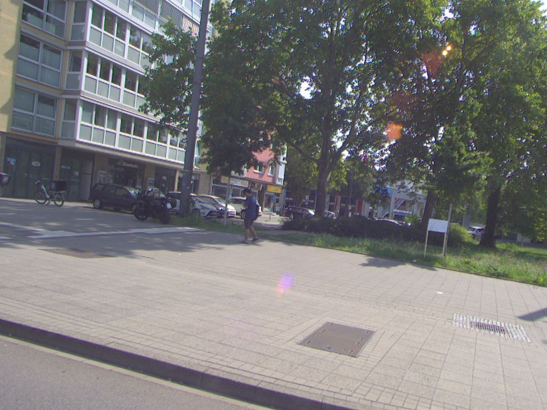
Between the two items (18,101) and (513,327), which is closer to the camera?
(513,327)

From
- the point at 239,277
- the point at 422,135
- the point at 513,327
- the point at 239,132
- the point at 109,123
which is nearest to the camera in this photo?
the point at 513,327

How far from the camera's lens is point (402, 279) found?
10245 mm

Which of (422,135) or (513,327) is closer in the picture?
(513,327)

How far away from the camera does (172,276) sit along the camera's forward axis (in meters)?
8.13

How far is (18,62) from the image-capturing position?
25144 millimetres

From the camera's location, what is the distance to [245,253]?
12007 millimetres

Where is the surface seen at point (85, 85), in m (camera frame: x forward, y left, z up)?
(27.21, 10.69, 6.59)

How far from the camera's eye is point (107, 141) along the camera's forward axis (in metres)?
28.9

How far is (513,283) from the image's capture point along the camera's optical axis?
11.6 metres

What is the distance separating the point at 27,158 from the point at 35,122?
1975 millimetres

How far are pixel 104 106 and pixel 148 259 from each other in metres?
20.9

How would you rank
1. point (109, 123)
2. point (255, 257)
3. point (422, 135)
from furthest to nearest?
point (109, 123), point (422, 135), point (255, 257)

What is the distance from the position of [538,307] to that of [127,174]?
3004cm

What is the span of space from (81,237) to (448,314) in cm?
925

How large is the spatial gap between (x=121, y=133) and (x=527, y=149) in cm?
2590

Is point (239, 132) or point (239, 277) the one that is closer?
point (239, 277)

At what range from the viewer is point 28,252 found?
8985 millimetres

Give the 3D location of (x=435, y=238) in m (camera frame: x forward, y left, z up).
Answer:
(27.84, -10.50, -2.09)

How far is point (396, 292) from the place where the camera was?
343 inches

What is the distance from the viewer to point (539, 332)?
22.0 feet

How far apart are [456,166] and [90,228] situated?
11861 millimetres

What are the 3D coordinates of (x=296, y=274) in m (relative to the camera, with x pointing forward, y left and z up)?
(9.59, -0.51, -1.45)
